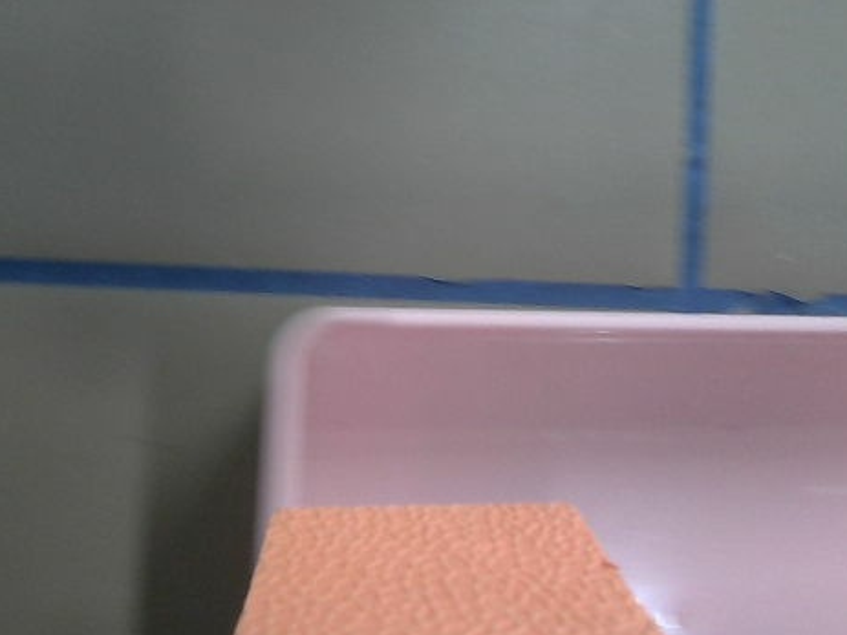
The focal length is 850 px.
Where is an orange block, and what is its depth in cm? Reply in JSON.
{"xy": [487, 615], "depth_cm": 11.5}
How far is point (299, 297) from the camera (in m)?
0.332
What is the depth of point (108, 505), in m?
0.322
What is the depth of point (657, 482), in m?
0.344
